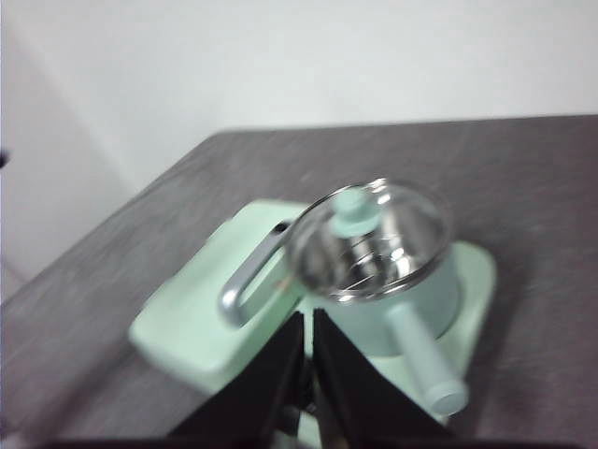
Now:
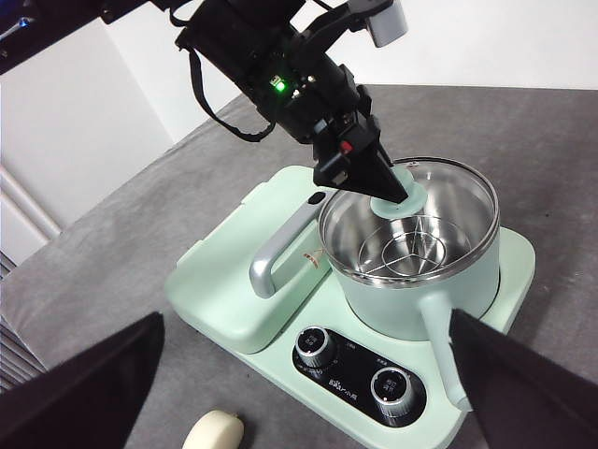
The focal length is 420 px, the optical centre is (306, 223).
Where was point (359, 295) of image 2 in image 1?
hidden
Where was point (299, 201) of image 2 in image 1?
[263, 233]
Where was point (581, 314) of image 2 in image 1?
[542, 319]
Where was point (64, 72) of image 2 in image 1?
[22, 129]
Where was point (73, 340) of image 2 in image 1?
[35, 399]
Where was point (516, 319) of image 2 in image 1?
[484, 328]
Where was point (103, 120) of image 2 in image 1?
[63, 174]
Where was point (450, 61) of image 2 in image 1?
[399, 98]
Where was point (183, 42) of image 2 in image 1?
moved
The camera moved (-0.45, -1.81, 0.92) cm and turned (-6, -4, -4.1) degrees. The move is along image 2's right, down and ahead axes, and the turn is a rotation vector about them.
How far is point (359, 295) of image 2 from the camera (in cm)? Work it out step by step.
Same point in image 1: hidden, so can't triangulate
Estimated depth ≈ 36.7 cm
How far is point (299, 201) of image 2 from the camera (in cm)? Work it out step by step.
Same point in image 1: (263, 233)
Lens distortion: small
Corrected for the turn = (263, 233) rotated by (6, 4, 4.1) degrees = (293, 187)
Parallax in y = 187 − 201 = -14 px
Pixels from centre = 187 − 223 = -36 px
Depth = (focal length × move down − pixels from centre × move ahead) / parallax = (420 × (-1.81) − (-36) × 0.92) / (-14) = (-760.2 − (-33.12)) / (-14) = -727.08 / (-14) = 51.9 cm
